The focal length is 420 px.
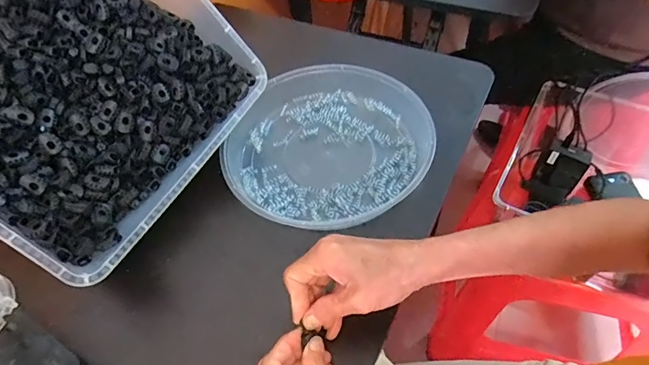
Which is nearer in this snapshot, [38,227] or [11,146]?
[38,227]

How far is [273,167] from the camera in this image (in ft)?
1.596

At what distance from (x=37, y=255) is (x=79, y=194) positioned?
87 millimetres

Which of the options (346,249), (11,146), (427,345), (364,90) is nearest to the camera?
(346,249)

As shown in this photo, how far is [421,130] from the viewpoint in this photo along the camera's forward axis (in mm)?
480

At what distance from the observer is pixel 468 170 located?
139.3cm

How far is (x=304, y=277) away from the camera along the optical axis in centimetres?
33.4

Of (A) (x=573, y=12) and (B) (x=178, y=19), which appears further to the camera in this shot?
(A) (x=573, y=12)

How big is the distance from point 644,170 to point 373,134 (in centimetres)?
57.9

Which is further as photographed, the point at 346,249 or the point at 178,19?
the point at 178,19

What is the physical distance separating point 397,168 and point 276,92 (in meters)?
0.193

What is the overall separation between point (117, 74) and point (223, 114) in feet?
0.397

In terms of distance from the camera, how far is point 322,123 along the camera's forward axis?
52.2 cm

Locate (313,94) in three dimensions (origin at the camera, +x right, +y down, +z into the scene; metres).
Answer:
(-0.015, -0.116, 0.551)

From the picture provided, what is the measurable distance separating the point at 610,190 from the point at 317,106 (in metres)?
0.571

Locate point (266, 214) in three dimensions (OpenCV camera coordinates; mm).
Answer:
(-58, 32, 416)

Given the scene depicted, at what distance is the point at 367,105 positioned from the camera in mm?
539

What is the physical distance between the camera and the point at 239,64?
1.602ft

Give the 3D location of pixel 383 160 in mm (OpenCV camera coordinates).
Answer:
(68, -26, 479)

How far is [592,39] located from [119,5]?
831mm

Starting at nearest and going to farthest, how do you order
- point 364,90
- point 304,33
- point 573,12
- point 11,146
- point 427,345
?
point 11,146 < point 364,90 < point 304,33 < point 573,12 < point 427,345

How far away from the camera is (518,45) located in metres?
0.899

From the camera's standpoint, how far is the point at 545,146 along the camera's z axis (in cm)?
77.5
